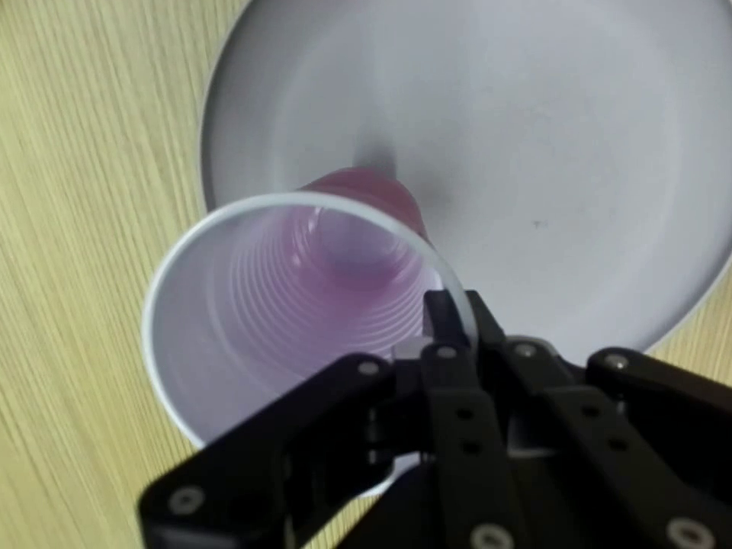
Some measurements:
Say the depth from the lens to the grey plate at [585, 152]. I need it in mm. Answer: 269mm.
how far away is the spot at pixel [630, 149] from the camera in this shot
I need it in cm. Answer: 26.6cm.
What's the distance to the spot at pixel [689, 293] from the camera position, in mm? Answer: 289mm.
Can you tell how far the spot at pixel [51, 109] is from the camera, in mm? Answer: 294mm.
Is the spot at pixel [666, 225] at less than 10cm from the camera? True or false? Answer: False.
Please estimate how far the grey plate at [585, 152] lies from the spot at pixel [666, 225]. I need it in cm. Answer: 5.5cm.
